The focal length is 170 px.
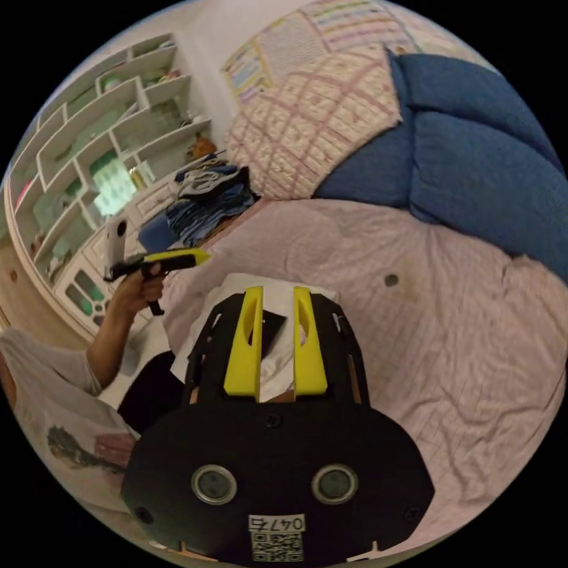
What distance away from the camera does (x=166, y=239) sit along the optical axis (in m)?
1.14

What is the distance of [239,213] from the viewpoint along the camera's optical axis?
1003 mm

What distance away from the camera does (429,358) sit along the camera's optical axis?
0.22m

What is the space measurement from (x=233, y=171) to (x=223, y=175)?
0.267 ft

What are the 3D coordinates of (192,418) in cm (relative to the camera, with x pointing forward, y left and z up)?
(4.2, 3.1, -4.5)

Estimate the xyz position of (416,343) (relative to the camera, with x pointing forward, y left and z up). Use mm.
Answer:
(250, -250, -108)

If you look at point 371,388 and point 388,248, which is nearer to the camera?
point 371,388

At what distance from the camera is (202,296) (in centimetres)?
56.5

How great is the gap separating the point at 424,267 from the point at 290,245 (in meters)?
0.43

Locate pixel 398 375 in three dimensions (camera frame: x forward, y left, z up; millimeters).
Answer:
(228, -197, -156)

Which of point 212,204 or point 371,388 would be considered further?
point 212,204

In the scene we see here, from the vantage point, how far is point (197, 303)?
1.808 ft

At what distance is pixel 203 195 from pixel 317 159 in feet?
2.15

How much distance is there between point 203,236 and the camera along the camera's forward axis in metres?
0.97

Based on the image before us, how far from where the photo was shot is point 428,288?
308mm

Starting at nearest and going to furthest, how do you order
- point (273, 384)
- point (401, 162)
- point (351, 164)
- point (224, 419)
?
1. point (224, 419)
2. point (273, 384)
3. point (401, 162)
4. point (351, 164)

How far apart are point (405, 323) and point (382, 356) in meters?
0.09

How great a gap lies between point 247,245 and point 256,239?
47 mm

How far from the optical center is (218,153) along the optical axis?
147.4cm

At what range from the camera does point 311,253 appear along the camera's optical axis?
1.726 feet

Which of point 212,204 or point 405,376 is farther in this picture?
point 212,204

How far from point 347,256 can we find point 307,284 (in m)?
0.14

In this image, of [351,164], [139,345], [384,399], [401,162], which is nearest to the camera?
[384,399]
